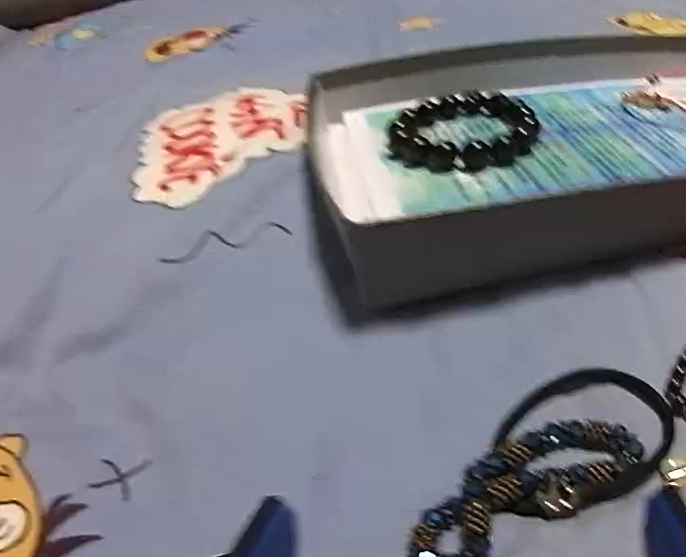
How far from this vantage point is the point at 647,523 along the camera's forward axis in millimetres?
96

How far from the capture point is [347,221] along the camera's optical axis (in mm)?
190

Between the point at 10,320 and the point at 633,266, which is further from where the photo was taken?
the point at 10,320

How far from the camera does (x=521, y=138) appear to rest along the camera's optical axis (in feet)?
0.92

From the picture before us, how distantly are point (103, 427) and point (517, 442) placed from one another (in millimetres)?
136

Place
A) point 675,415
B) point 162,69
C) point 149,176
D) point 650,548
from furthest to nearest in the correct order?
point 162,69
point 149,176
point 675,415
point 650,548

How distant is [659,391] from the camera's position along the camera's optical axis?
6.21 inches

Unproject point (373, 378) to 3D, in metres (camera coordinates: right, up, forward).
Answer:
(0.009, -0.032, 0.185)

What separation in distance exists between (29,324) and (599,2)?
641mm

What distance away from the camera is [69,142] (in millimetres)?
402

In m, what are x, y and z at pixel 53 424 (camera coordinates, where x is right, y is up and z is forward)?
(-0.106, -0.047, 0.187)

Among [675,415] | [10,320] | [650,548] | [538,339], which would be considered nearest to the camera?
[650,548]

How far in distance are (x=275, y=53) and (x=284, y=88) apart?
11.2 centimetres

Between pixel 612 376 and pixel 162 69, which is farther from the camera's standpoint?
pixel 162 69

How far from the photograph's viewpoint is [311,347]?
202 mm

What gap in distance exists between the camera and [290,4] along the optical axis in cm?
66.6

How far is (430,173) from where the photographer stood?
281 mm

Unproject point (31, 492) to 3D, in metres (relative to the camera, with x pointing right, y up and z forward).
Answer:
(-0.105, -0.063, 0.162)

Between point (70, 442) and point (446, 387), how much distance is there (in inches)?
5.08

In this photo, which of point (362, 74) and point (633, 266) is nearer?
point (633, 266)

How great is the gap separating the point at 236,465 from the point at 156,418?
38 mm

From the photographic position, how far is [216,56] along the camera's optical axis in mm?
524

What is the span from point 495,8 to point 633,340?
50.0cm
